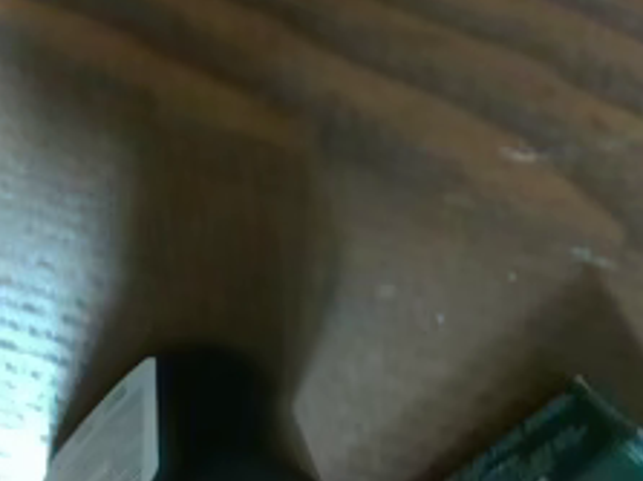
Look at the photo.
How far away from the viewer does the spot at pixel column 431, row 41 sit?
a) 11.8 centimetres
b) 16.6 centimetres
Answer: b)
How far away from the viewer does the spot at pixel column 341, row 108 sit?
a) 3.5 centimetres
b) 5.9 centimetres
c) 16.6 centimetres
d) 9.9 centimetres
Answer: c)
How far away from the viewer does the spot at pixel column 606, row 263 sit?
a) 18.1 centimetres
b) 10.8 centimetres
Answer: a)
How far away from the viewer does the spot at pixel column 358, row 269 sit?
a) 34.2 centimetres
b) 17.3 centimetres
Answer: b)
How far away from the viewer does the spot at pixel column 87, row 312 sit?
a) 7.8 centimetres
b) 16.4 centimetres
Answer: b)
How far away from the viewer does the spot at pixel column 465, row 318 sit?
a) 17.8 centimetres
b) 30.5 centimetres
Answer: a)
